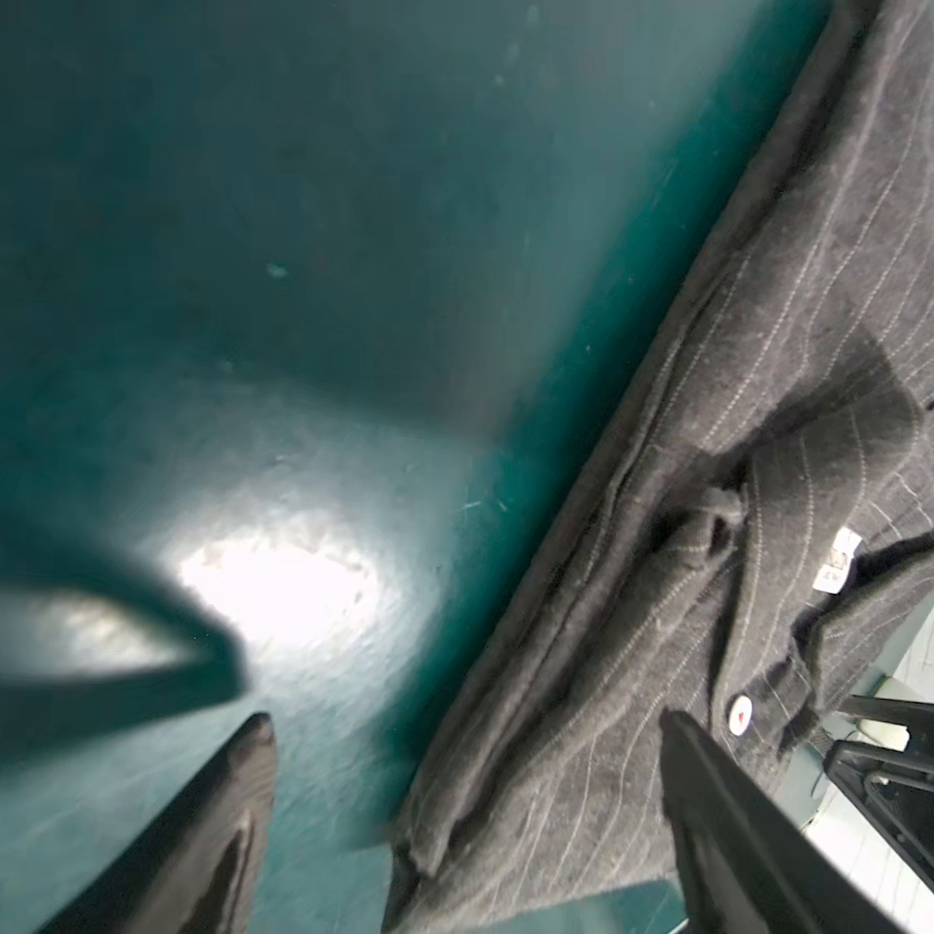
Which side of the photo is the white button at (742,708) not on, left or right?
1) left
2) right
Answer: 1)
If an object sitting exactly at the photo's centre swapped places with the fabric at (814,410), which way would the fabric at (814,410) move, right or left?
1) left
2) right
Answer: 1)
